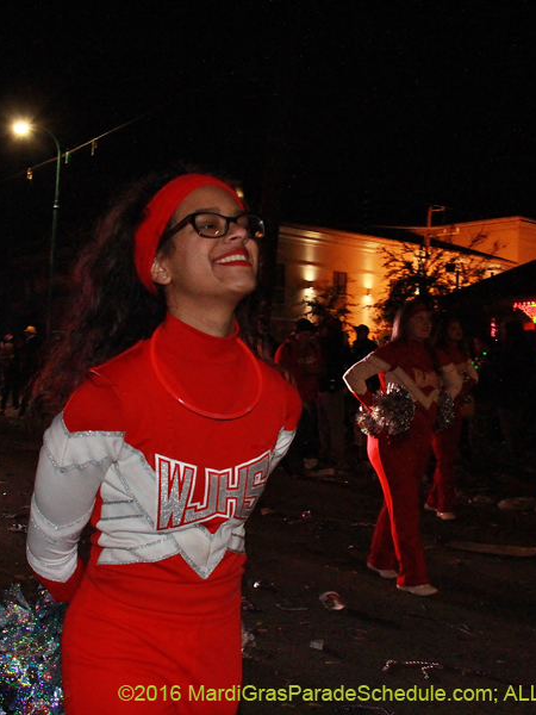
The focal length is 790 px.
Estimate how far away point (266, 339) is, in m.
2.47
